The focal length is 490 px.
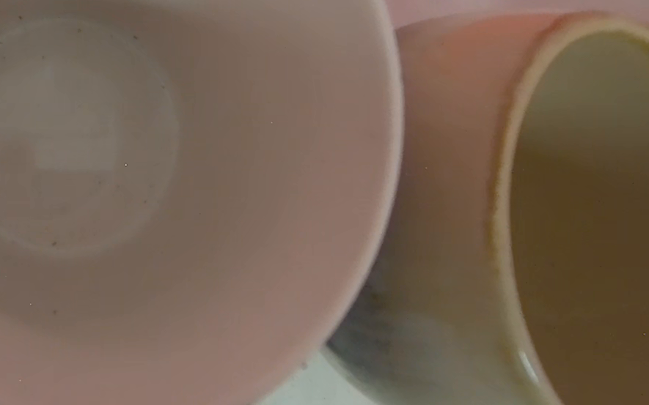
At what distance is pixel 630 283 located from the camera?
15.9cm

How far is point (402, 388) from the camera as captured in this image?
0.12 m

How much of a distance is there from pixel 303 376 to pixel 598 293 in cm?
8.7

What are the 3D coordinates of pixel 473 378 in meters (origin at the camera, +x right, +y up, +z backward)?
(0.024, -0.029, -0.108)

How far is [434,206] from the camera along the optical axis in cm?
10.4

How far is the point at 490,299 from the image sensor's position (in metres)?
0.10

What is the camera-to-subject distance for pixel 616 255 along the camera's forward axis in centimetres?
16.2

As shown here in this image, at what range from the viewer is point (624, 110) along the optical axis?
15.0 centimetres

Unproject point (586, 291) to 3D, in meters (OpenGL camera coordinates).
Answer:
(0.064, -0.020, -0.163)

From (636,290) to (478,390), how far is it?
7.0cm

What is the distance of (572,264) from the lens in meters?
0.17

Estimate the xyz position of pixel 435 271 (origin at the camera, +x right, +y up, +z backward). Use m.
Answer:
(0.018, -0.011, -0.104)

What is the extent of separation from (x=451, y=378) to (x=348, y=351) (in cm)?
2.4

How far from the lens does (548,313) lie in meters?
0.17

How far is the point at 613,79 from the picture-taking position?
14.2 cm
